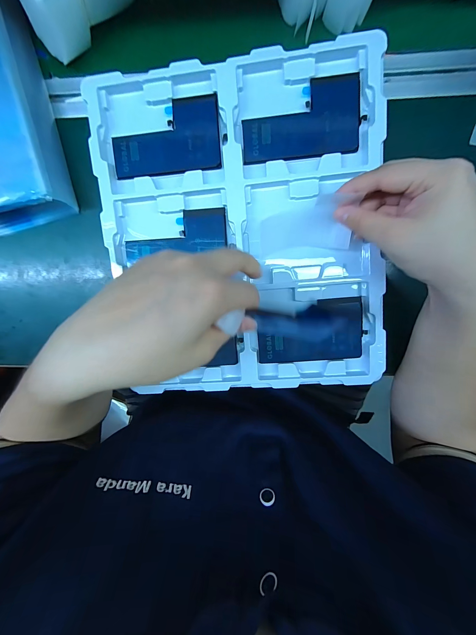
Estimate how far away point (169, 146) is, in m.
0.241
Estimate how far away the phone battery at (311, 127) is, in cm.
23.2
